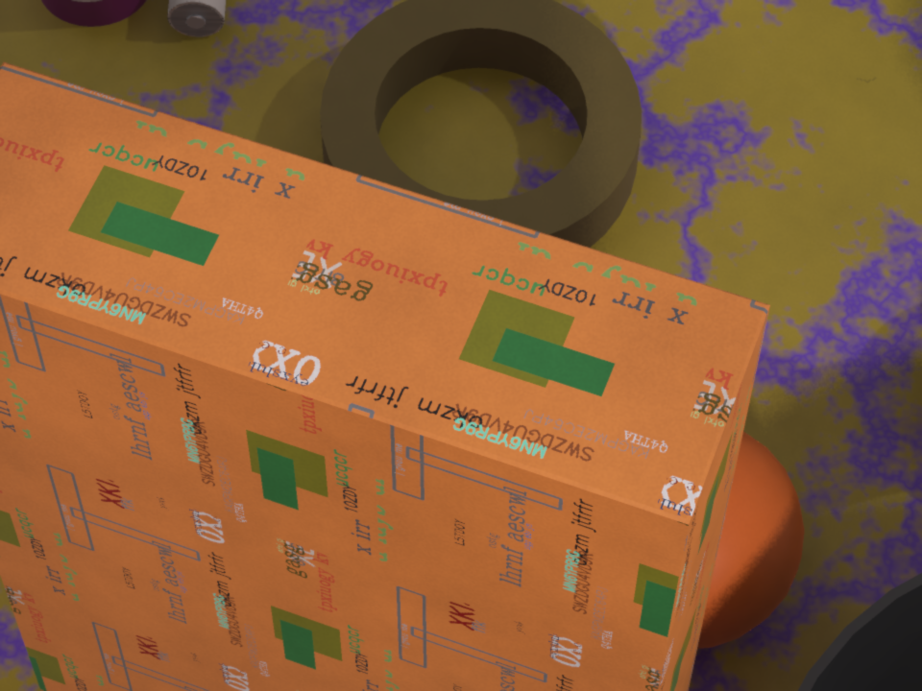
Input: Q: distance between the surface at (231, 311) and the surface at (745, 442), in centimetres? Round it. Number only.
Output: 27
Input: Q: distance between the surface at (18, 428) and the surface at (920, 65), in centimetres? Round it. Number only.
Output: 44
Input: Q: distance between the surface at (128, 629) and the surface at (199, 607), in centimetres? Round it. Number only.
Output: 4
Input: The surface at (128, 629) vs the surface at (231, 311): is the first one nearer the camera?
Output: No
